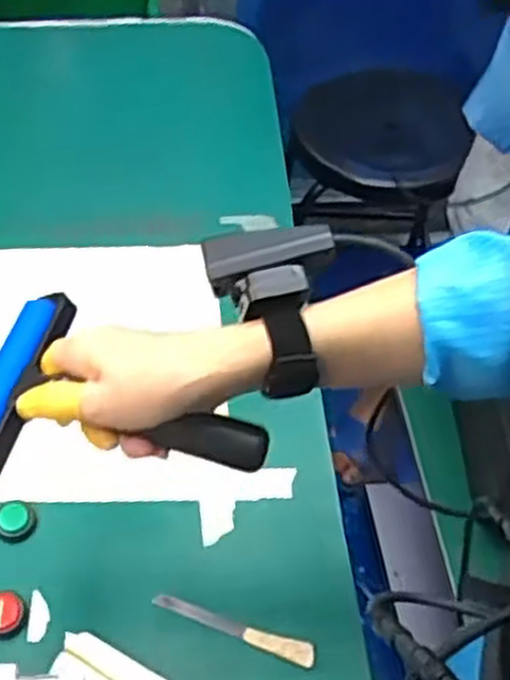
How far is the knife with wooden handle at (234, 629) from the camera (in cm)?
55.2
